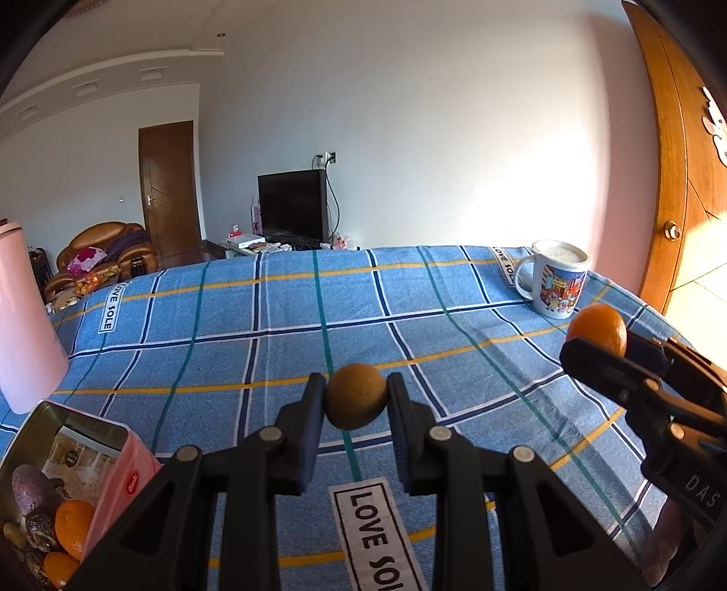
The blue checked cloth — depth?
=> 27.4 cm.
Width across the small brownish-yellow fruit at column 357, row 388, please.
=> 2.5 cm.
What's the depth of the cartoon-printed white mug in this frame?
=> 29.0 cm.
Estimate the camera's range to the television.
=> 163.4 cm.
